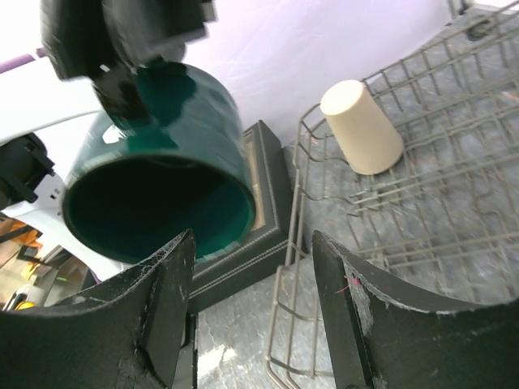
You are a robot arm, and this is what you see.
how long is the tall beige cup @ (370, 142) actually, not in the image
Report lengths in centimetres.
Around 14.7 cm long.

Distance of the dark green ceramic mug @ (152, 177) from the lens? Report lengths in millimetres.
Looks like 204 mm.

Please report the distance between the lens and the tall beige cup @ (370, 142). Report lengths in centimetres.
The camera is 43.9 cm from the tall beige cup @ (370, 142).

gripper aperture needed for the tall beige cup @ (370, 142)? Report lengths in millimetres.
Maybe 71 mm.

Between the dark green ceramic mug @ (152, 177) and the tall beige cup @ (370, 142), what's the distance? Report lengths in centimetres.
Close to 33.1 cm.

